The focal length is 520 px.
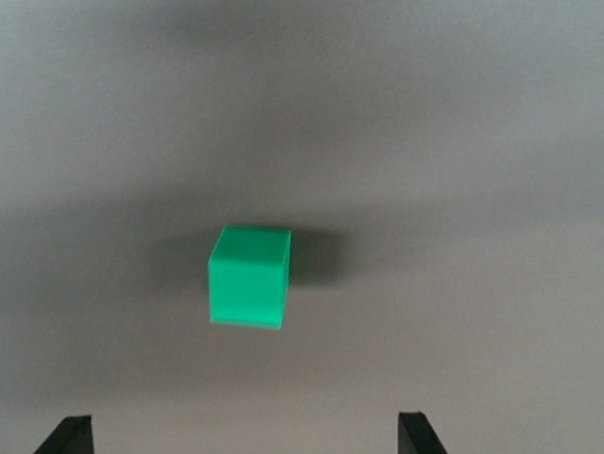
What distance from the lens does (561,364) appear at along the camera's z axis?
28.8cm

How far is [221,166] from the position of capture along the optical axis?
0.248 meters

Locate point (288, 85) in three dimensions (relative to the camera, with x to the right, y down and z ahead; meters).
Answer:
(-0.006, -0.062, 0.228)

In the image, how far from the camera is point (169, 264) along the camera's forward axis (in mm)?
277

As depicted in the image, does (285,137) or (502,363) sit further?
(502,363)

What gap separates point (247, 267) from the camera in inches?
9.30

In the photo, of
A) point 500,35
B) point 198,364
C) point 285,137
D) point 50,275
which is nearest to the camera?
point 500,35

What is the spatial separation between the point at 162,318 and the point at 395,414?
15.2cm

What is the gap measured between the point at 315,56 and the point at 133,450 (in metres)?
0.290

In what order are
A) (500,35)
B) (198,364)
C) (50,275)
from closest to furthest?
(500,35), (50,275), (198,364)

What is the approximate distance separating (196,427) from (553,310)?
0.749 feet

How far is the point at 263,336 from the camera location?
296 millimetres

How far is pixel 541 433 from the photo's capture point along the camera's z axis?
0.313 m

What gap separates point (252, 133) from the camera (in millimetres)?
240

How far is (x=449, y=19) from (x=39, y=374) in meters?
0.311

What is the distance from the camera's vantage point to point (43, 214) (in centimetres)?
26.9

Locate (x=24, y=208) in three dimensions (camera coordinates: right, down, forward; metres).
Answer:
(-0.147, -0.010, 0.268)

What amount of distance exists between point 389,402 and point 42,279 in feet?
0.707

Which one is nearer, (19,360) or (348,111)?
(348,111)

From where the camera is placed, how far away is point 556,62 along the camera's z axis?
21.6 cm

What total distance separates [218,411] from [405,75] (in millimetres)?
231

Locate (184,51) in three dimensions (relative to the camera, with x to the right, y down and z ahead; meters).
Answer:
(-0.052, -0.076, 0.225)

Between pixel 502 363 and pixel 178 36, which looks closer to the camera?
pixel 178 36
